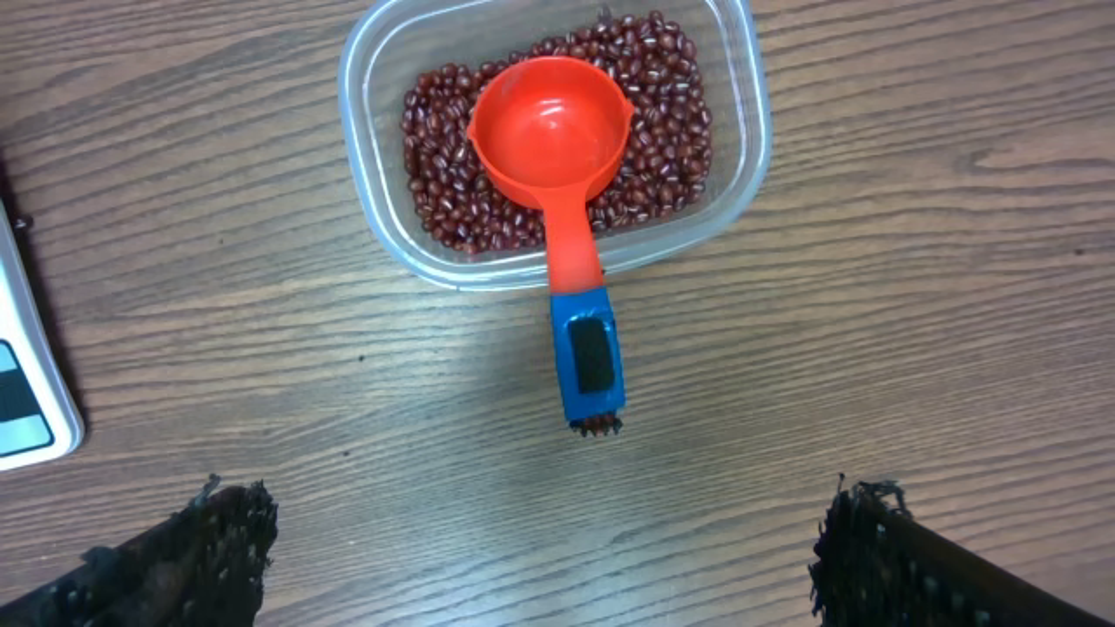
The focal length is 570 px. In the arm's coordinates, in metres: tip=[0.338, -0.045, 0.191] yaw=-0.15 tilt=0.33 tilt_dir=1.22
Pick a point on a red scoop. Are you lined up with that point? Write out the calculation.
Red scoop: pixel (549, 129)
Going straight down, the gripper lands at: (528, 338)
Offset right in the picture: about 0.008 m
Offset up in the picture: about 0.098 m
Picture right, in the arm's axes = (cos(yaw), sin(yaw)) = (cos(-0.15), sin(-0.15)) = (0.989, -0.149)
Picture up, in the arm's axes = (-sin(yaw), cos(yaw)) = (0.149, 0.989)
Move = offset right * picture right + offset up * picture up = 0.008 * (0.989, -0.149) + 0.098 * (0.149, 0.989) = (0.023, 0.096) m
Target = tip + move = (0.338, -0.045) + (0.023, 0.096) = (0.361, 0.051) m
Distance to move = sqrt(0.023^2 + 0.096^2) = 0.099 m
Lined up (within 0.02 m)? 0.099 >= 0.02, so no
